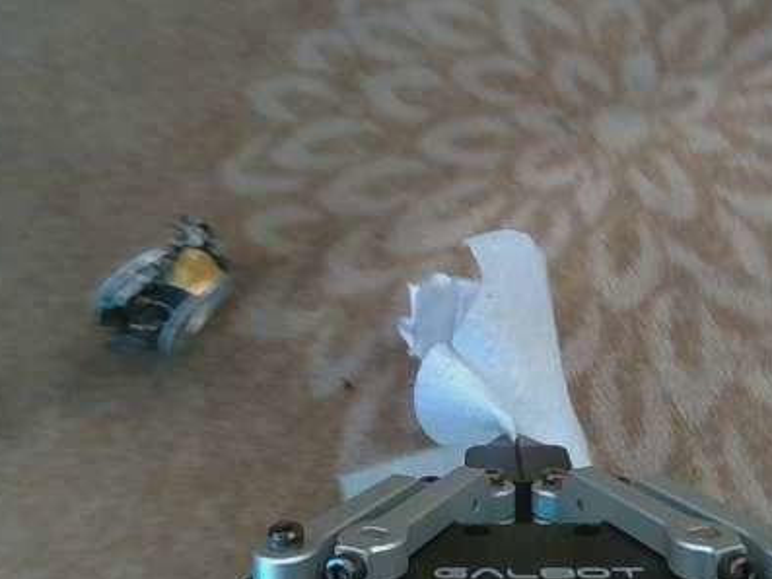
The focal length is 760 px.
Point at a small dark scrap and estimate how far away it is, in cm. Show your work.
Pixel: (164, 296)
Edge pixels: (110, 336), (220, 252)
Span in the image = sqrt((220 - 110)^2 + (336 - 252)^2) = 138 px
Physical span: about 6.5 cm
Distance = focal length * physical span / span in the image = 760 * 6.5 / 138 = 35.8 cm
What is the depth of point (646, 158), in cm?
41.4
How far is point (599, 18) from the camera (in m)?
0.464
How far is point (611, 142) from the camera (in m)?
0.421
